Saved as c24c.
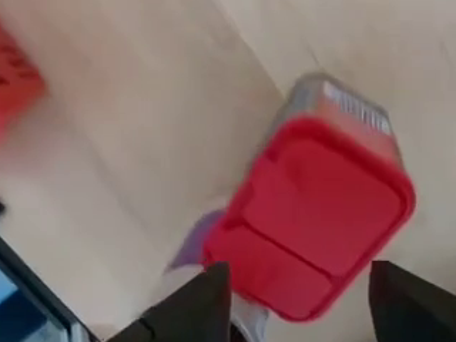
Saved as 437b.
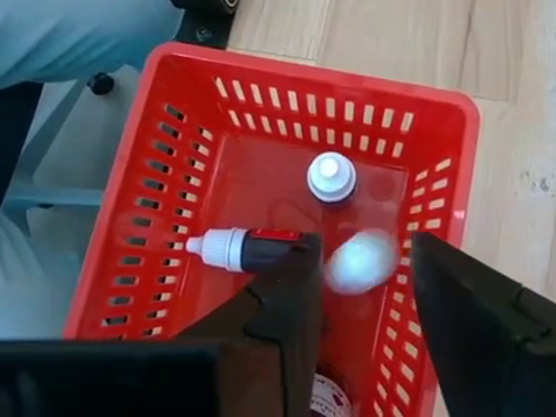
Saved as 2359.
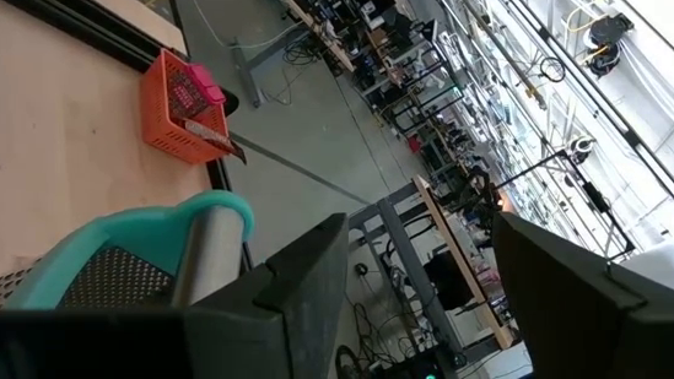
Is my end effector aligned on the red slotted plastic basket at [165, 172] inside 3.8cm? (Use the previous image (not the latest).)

Nope.

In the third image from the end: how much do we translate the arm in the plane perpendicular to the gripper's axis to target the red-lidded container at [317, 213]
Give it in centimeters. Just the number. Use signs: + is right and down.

(0.8, -0.3)

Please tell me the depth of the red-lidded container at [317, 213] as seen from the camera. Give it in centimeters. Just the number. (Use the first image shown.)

14.0

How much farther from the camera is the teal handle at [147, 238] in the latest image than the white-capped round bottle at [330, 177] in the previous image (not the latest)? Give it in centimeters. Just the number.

2.9

